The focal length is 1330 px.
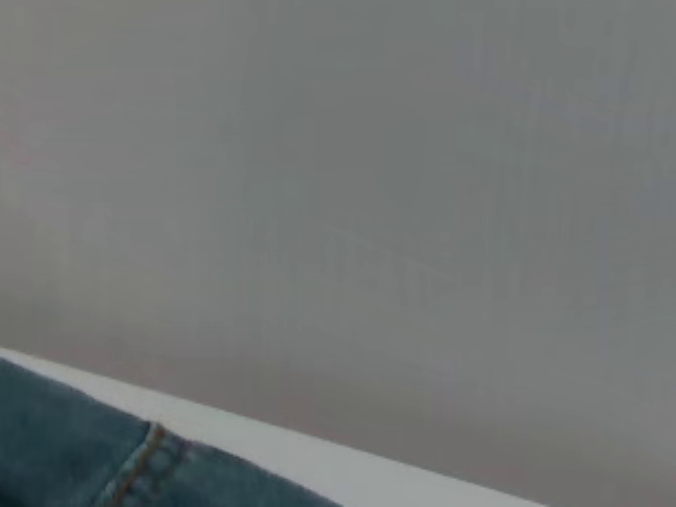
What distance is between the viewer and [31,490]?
0.325m

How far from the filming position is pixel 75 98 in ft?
1.400

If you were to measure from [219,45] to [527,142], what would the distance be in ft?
0.323

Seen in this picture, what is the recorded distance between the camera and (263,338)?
42.6 centimetres

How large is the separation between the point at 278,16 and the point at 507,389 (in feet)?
0.418

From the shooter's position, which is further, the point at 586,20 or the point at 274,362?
the point at 274,362

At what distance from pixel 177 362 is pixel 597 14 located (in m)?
0.186

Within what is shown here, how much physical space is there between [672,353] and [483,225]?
64 mm

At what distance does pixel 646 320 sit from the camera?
1.194 ft

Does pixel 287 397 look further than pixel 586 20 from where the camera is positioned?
Yes

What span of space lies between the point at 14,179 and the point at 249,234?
0.087 meters

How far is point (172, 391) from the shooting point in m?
0.450

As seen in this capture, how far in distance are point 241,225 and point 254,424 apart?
0.060 m

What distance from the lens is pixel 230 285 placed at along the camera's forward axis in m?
0.424

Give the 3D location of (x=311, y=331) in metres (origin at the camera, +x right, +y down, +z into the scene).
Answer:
(-0.008, 0.024, 0.416)

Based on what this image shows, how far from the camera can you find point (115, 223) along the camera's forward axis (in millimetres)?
437

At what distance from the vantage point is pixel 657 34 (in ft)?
1.103

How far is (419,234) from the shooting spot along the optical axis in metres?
0.388

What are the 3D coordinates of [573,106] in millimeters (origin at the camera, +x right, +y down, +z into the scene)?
(63, -39, 353)

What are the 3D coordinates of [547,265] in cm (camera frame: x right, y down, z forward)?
(5.9, 0.4, 37.2)
